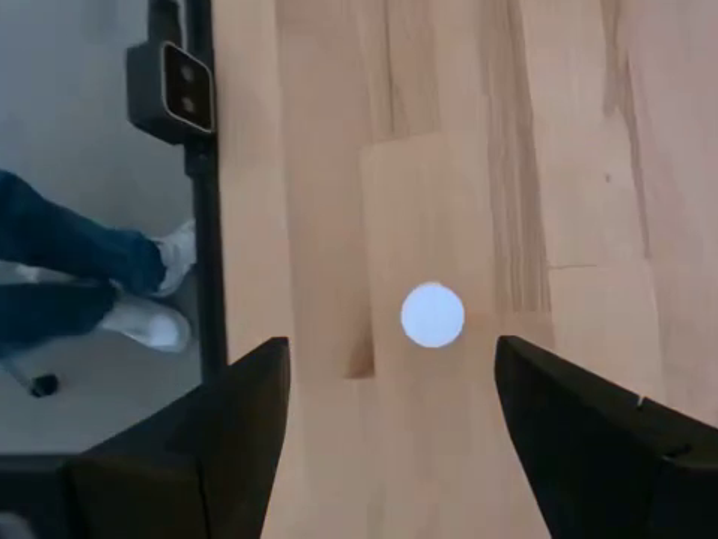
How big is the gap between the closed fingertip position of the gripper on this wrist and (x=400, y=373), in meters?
0.159

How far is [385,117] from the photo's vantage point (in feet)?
0.896

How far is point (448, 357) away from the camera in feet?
0.844

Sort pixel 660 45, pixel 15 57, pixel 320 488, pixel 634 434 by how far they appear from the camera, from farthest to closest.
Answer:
pixel 15 57 → pixel 320 488 → pixel 660 45 → pixel 634 434

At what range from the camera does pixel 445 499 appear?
0.254m

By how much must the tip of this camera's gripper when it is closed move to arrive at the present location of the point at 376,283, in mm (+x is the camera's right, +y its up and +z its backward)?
(2, 11, -160)

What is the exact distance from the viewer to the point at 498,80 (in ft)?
0.844

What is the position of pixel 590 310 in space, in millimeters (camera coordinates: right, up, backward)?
(114, -20, -240)

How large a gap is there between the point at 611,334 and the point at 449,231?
0.307ft

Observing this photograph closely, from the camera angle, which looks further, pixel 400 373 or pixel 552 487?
pixel 400 373

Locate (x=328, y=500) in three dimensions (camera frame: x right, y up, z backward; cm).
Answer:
(-1.8, -13.1, -27.1)

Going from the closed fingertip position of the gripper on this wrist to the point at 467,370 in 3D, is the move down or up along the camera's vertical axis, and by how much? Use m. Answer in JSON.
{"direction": "down", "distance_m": 0.034}

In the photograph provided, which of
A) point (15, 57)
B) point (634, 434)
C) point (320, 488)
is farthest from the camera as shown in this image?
point (15, 57)

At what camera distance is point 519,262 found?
0.820ft

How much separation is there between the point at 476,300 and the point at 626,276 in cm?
7.2

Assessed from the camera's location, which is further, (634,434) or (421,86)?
(421,86)

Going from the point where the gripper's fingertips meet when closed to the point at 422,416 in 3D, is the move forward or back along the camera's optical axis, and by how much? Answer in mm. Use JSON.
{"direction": "forward", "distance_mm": 150}

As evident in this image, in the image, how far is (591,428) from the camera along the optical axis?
0.234ft

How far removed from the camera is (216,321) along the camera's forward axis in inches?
11.61

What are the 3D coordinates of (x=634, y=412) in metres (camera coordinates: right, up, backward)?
(0.039, -0.020, -0.070)

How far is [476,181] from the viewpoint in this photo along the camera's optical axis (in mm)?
258

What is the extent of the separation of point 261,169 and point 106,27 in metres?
1.118

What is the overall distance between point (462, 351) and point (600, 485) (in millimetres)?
187

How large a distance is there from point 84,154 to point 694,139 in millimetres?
1204

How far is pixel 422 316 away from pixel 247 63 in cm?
20.1

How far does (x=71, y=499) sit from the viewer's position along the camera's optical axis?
0.035 meters

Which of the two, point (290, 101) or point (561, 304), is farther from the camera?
point (290, 101)
